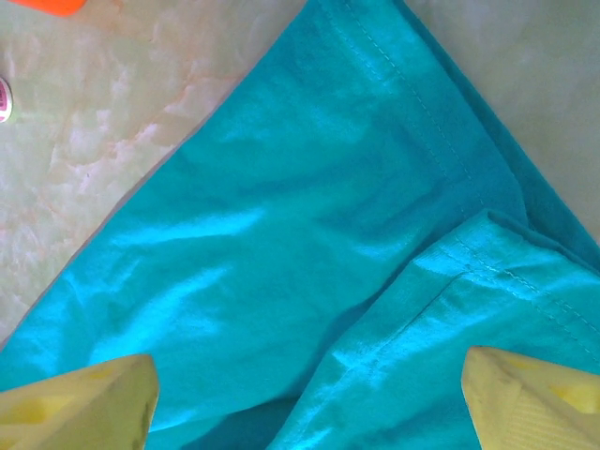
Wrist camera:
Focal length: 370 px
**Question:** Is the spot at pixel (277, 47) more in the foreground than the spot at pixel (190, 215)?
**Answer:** yes

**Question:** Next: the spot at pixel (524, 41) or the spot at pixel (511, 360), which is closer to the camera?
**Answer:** the spot at pixel (511, 360)

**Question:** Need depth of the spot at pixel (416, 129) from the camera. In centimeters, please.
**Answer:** 12.6 cm

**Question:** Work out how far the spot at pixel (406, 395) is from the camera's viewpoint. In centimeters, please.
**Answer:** 14.6 cm

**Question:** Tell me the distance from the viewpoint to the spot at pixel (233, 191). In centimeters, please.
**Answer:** 16.2 cm

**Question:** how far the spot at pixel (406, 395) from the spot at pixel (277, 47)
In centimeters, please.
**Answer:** 14.7 cm

